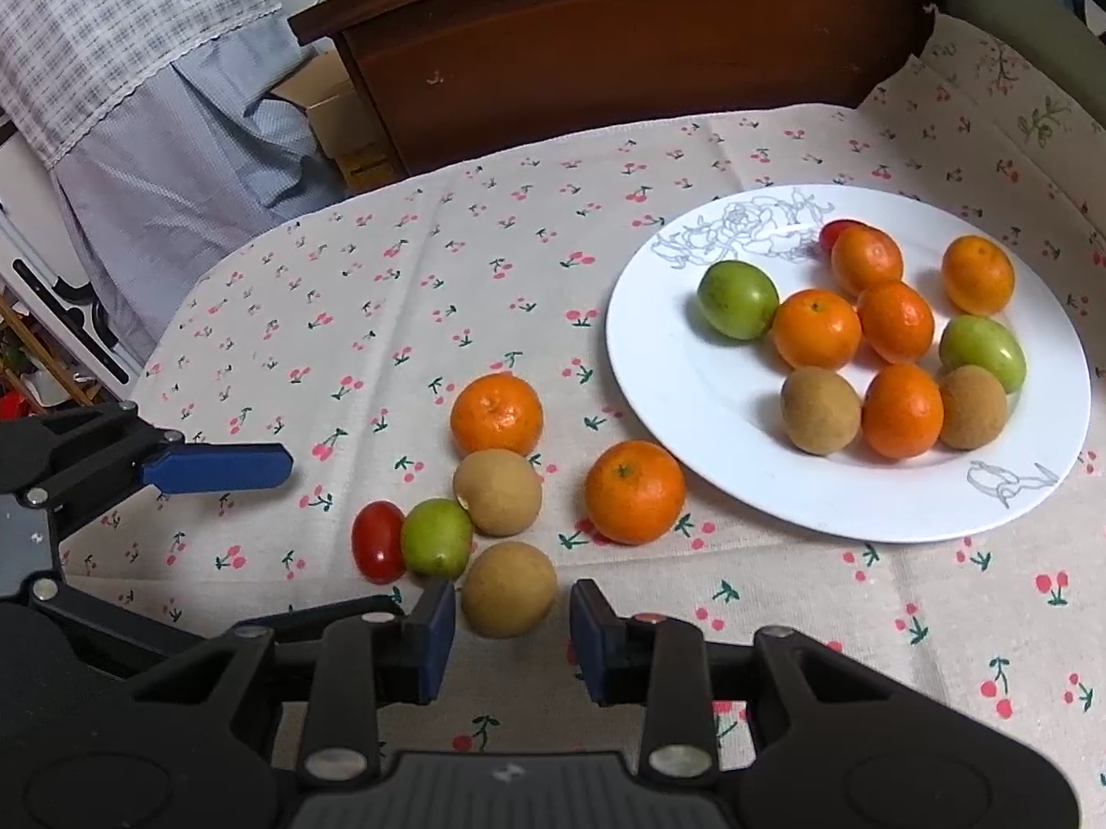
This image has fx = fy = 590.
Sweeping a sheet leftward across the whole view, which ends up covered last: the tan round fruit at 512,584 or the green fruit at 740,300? the tan round fruit
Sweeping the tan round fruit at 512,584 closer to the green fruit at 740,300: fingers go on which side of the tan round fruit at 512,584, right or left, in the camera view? left
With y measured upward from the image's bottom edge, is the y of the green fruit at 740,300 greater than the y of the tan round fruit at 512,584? yes
